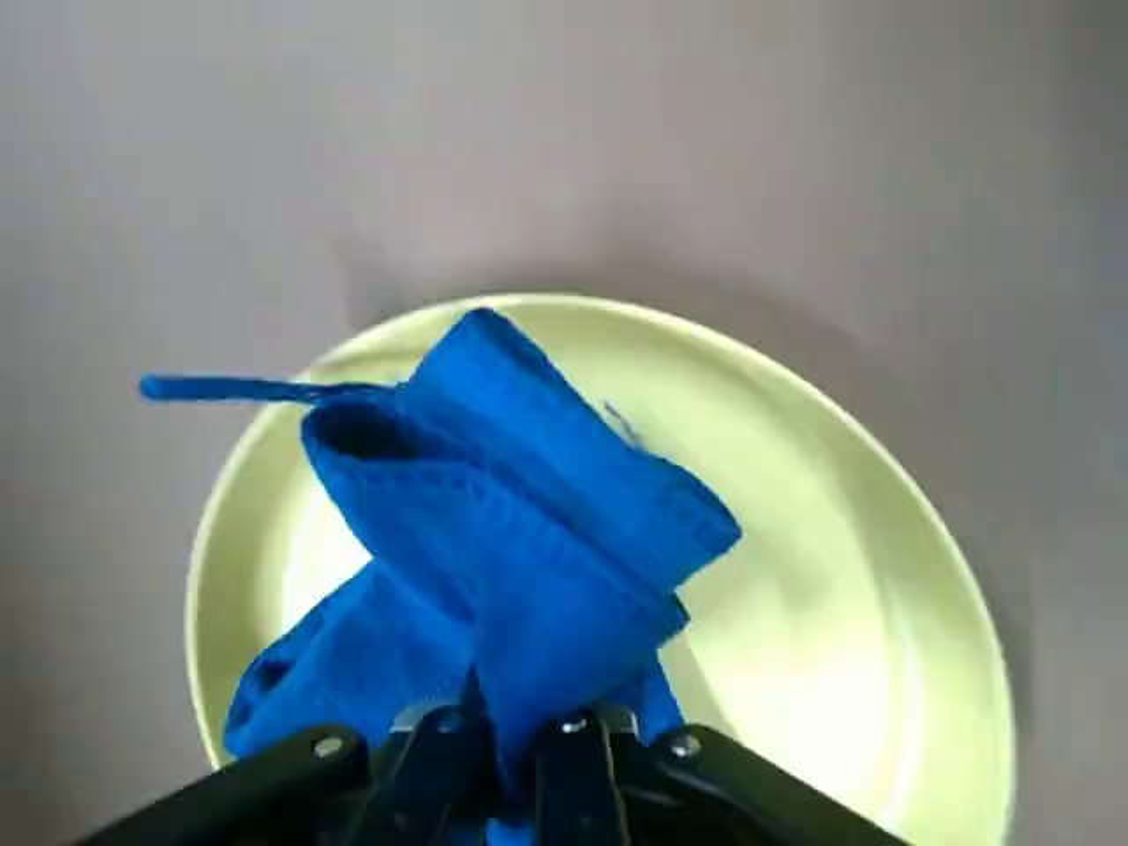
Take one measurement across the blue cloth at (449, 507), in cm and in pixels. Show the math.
Actual span ≈ 7.8 cm
Endpoints: (420, 363), (502, 762)
Apparent span = √((502 − 420)² + (762 − 363)²) = 407 px
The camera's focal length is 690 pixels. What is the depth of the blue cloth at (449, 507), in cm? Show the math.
Depth = focal length × actual span ÷ apparent span = 690 × 7.8 ÷ 407 = 13.2 cm
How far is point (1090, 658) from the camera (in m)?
0.141
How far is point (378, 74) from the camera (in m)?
0.163
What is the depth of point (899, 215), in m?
0.139
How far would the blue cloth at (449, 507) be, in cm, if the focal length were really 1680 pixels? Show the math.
Depth = focal length × actual span ÷ apparent span = 1680 × 7.8 ÷ 407 = 32.2 cm
